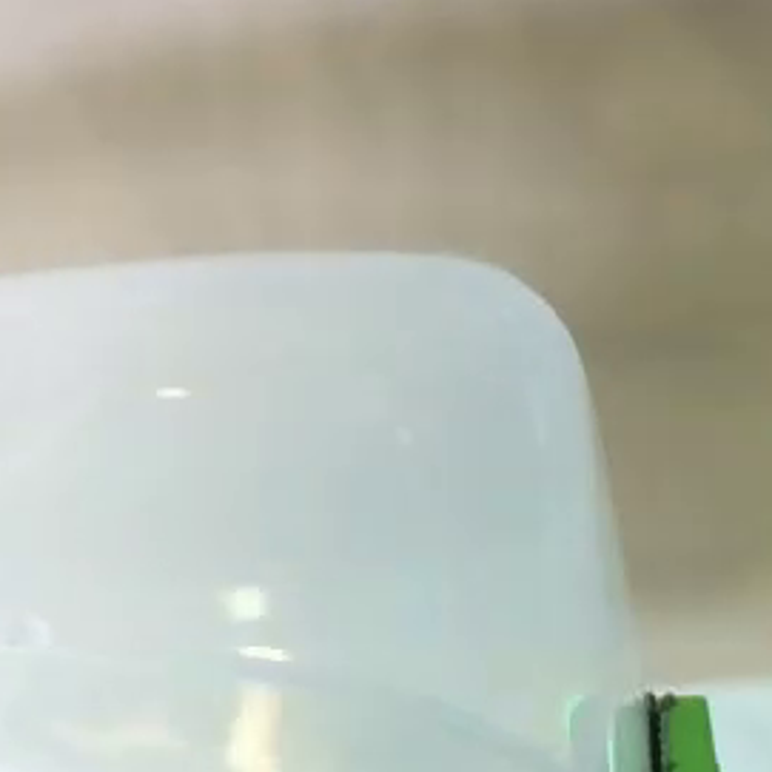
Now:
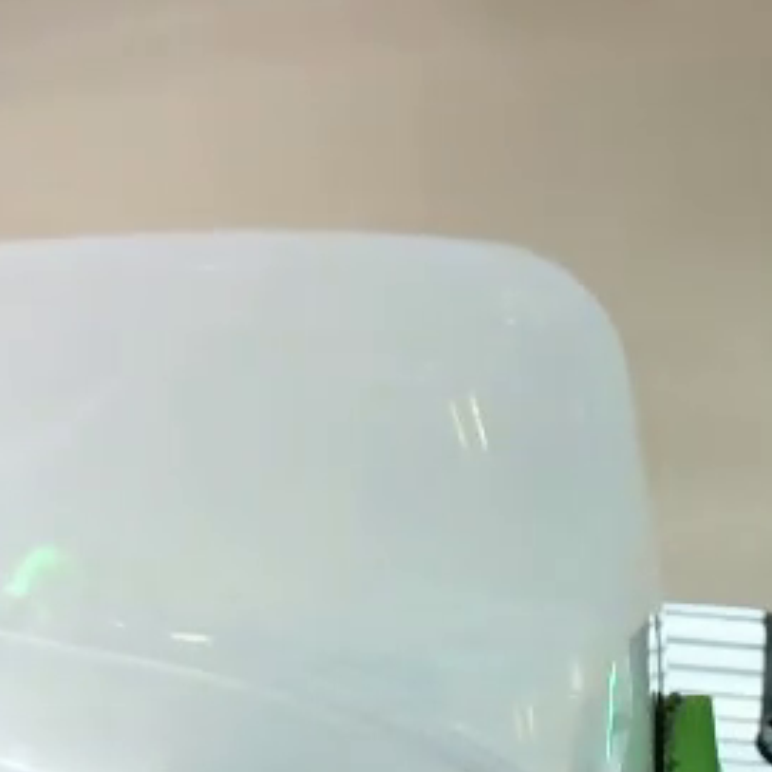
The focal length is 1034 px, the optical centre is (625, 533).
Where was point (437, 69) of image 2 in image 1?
out of view
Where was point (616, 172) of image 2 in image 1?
out of view
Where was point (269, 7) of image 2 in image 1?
out of view
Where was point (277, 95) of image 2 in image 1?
out of view
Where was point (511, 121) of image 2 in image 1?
out of view
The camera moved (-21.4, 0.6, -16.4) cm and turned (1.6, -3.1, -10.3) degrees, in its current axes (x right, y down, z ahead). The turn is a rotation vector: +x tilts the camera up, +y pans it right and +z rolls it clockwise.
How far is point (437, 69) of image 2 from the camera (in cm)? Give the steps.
Same point in image 1: out of view, so can't triangulate
Depth ≈ 30.1 cm
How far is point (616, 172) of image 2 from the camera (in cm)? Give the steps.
Same point in image 1: out of view, so can't triangulate
Depth ≈ 32.1 cm
